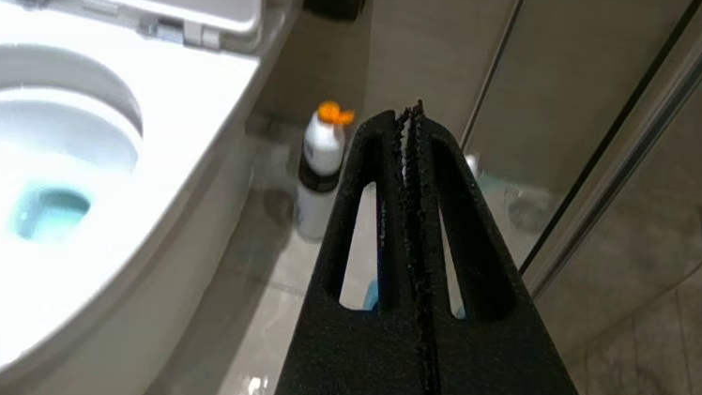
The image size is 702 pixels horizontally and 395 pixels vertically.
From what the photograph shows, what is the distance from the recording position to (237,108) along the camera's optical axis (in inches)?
25.58

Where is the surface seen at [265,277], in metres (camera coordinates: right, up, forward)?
(-0.143, -0.129, 0.989)

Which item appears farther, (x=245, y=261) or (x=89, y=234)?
(x=245, y=261)

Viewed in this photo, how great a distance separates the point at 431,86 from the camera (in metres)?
1.074

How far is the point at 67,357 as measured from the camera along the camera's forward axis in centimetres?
53.4

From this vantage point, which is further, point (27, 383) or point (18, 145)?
point (18, 145)

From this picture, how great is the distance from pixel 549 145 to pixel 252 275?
1.777 ft

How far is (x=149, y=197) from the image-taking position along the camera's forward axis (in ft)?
1.811

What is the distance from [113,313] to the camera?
0.615 meters

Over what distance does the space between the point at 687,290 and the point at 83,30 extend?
1.068 metres

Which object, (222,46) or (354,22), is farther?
(354,22)

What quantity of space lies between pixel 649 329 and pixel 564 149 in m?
0.336

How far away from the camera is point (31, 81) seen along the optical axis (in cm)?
68.1

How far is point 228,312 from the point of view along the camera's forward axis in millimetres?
939

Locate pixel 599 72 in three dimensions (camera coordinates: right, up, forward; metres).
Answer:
(0.377, 0.191, 0.917)

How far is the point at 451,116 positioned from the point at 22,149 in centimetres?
70.0

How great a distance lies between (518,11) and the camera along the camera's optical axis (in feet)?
2.837

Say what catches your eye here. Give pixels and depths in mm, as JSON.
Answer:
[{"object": "orange cap", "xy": [329, 113], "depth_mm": 861}, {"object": "bowl", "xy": [181, 134], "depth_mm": 604}]
